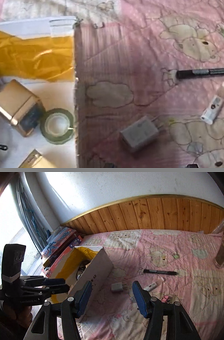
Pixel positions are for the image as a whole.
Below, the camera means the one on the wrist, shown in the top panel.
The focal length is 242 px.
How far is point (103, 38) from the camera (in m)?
0.39
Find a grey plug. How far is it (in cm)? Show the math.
Location: (139, 135)
Opposite edges: (124, 144), (155, 125)
Size in pixels = √((155 - 124)² + (144 - 125)²) = 36 px
Real size ≈ 4.7 cm
Depth = focal length × real size / size in pixels = 242 × 4.7 / 36 = 31.6 cm
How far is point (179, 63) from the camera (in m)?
0.39
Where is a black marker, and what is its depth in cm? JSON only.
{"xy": [211, 72], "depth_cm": 37.8}
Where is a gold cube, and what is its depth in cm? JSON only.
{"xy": [17, 105], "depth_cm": 25.8}
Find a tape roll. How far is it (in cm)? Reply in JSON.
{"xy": [59, 125], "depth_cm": 29.7}
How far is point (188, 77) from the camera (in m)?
0.38
